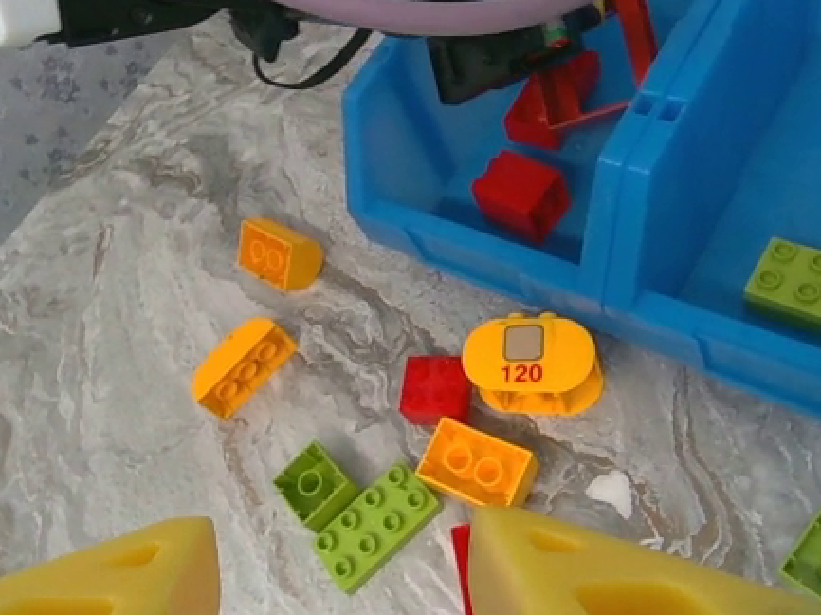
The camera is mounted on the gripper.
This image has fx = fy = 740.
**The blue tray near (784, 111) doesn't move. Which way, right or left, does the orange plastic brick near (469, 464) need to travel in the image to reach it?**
right

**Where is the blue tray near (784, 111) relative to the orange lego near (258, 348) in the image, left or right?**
right

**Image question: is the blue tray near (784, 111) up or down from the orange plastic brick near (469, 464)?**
up

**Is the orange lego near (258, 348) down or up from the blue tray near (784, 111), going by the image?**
down

